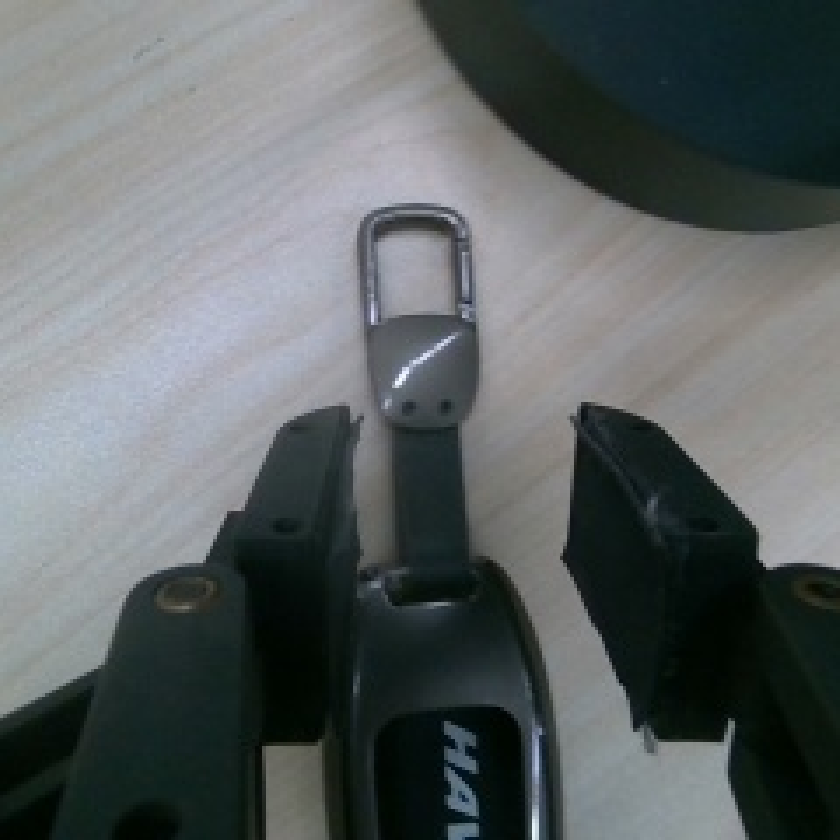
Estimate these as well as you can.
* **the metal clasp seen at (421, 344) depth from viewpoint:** 14.0 cm
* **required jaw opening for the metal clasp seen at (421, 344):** 2.0 cm
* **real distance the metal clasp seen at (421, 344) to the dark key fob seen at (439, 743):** 6.8 cm
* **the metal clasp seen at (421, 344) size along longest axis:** 4.3 cm
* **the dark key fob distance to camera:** 11.6 cm
